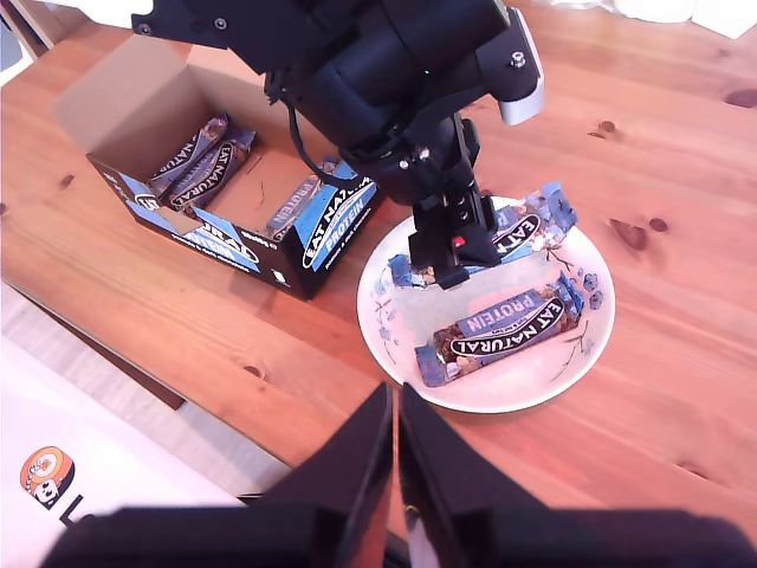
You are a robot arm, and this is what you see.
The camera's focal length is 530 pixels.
**To find the snackbar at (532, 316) in a copy of this photo rotated 180 degrees, should you look on the left or right?**
left

**To tow the snackbar toward the nearer side edge of the picture, do you pull it right?**
yes

